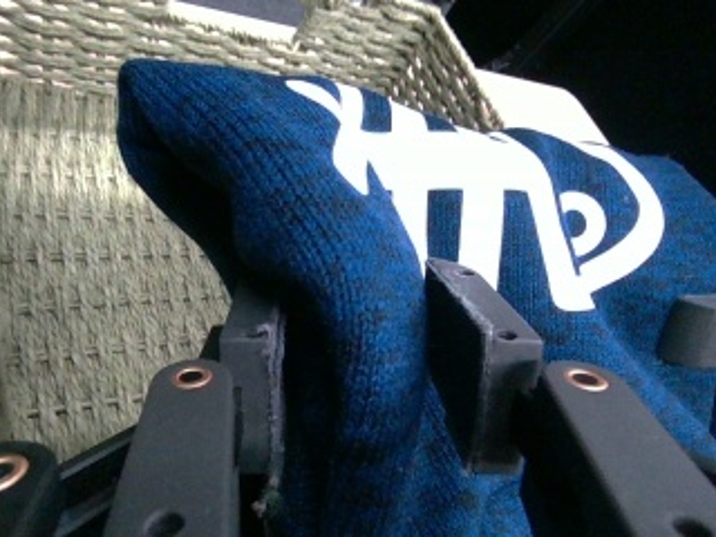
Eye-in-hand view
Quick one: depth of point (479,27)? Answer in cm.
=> 167.4
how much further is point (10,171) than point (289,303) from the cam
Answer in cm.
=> 15.2
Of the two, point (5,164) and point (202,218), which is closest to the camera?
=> point (202,218)
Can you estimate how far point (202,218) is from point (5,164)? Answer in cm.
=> 20.9
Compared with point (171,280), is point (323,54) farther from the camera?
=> Yes
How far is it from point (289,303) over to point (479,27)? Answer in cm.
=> 183.5
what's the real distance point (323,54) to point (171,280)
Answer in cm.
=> 18.0
